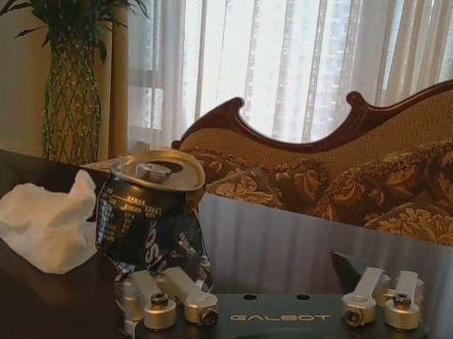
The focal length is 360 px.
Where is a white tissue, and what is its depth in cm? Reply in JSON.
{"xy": [43, 225], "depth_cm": 26.1}
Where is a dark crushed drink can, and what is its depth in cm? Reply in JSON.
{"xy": [148, 228], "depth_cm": 18.9}
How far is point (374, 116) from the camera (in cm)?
151.2
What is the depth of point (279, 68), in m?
2.195
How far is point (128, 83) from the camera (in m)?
2.586
